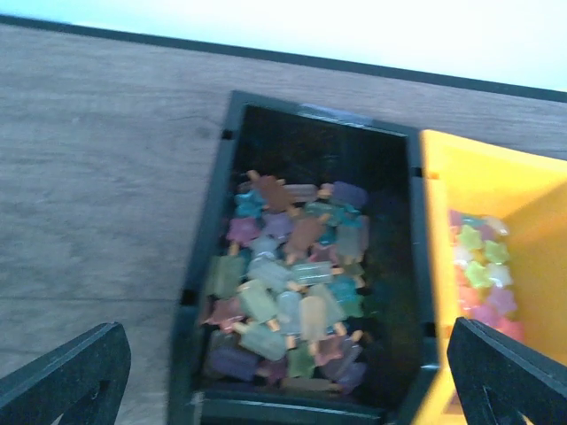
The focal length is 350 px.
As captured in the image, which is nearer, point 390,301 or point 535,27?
point 390,301

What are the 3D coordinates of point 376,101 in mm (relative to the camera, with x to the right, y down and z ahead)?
(86, -110, 332)

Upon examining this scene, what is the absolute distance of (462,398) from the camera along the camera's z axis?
0.289 ft

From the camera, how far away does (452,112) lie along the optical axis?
0.345m

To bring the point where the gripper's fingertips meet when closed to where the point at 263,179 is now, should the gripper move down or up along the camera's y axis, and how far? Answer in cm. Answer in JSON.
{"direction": "up", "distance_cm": 6.0}

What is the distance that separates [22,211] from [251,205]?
15.2 cm

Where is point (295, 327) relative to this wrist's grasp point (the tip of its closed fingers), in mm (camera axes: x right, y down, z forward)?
(5, 34, 118)

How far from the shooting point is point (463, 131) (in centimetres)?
33.7

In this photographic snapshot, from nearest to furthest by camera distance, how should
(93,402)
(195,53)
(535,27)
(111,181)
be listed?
1. (93,402)
2. (111,181)
3. (195,53)
4. (535,27)

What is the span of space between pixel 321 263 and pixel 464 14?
28.7 cm

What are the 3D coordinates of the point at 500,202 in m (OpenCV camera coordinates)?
(0.161, -0.010, 0.259)

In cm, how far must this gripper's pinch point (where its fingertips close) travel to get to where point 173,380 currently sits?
8.9

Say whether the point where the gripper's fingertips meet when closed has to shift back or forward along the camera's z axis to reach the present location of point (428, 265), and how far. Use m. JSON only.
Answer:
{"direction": "forward", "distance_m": 0.078}

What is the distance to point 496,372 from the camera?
0.074 meters

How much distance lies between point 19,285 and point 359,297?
0.701 ft

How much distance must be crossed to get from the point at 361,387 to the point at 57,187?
241 mm

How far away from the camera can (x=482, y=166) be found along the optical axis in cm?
22.5

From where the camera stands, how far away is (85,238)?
0.229 meters

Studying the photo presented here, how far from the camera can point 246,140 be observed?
0.228 metres

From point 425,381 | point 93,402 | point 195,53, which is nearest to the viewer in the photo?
point 93,402

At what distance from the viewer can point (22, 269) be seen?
214 mm

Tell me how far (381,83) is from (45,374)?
0.352m

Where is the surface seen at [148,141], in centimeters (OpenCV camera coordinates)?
(-10.8, -5.8, 26.9)

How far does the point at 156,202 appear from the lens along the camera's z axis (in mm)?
249

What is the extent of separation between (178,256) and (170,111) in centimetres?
12.7

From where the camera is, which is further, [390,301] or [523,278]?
[523,278]

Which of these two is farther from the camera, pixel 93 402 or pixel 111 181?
pixel 111 181
